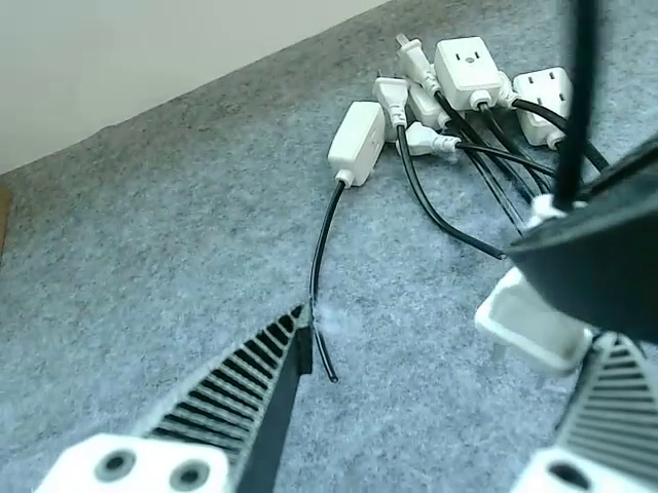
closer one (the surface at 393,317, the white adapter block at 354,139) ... surface at 393,317
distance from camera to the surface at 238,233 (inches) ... 13.4
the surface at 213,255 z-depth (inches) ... 13.1
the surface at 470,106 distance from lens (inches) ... 11.9
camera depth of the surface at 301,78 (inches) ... 18.2
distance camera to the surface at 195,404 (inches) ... 3.6
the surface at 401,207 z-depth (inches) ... 12.1
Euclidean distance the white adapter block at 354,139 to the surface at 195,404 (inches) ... 10.2
